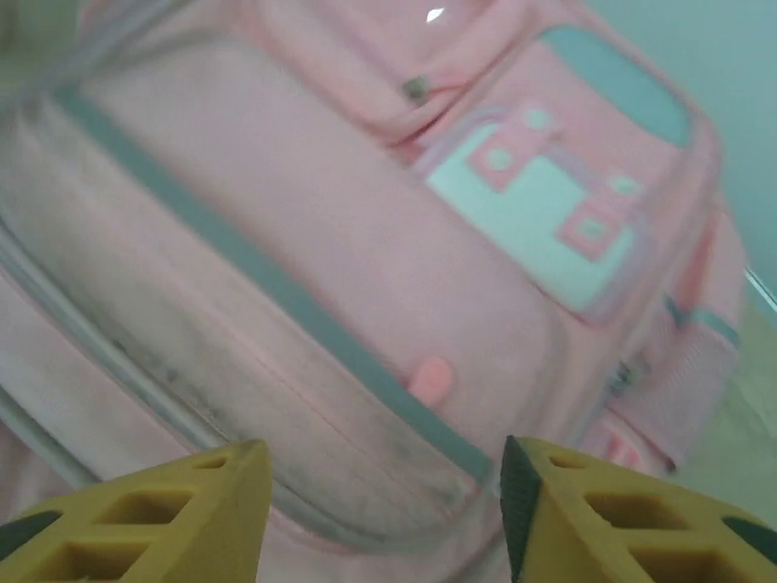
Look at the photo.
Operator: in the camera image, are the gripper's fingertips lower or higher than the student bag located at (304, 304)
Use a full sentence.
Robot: The gripper's fingertips are lower in the camera image.
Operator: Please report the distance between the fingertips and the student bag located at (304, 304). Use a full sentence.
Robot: The student bag located at (304, 304) sits 0.097 m from the gripper's fingertips.
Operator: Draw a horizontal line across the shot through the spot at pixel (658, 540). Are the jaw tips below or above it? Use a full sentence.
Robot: The jaw tips appear above the spot at pixel (658, 540) in the shot.
